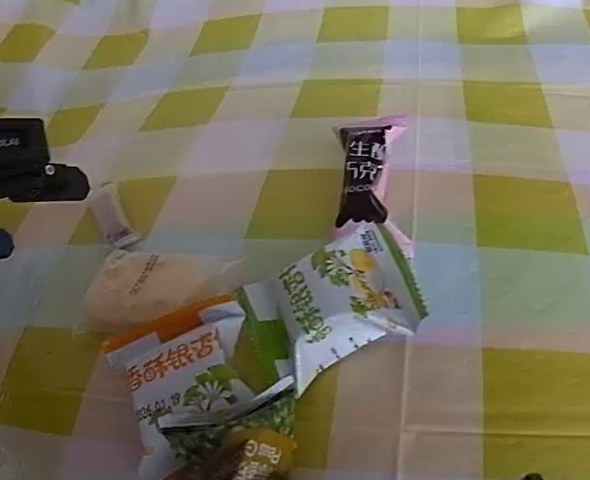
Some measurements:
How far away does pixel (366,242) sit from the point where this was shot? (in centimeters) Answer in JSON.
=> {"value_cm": 20.9}
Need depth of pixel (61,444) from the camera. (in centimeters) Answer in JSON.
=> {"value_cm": 19.2}
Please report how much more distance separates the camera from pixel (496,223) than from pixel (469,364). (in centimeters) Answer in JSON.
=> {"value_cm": 5.2}
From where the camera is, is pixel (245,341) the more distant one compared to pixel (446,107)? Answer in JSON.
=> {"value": false}
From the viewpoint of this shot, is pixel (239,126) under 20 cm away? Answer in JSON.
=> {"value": false}
